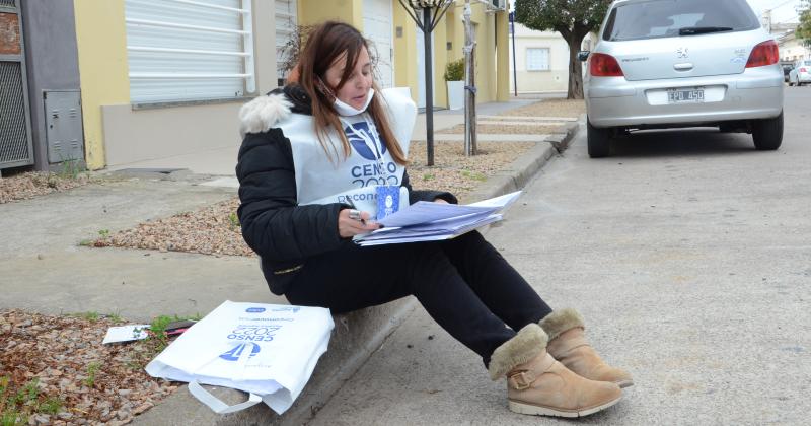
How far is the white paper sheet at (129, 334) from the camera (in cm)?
304.9
